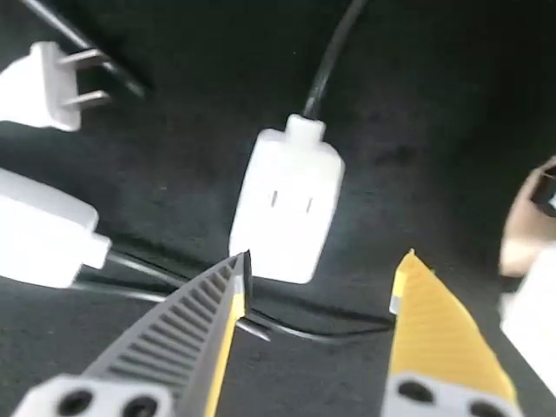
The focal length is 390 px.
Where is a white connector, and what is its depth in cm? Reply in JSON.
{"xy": [39, 95], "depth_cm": 13.0}
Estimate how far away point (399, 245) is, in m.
0.166
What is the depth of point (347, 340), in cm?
18.7
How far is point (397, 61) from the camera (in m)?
0.135
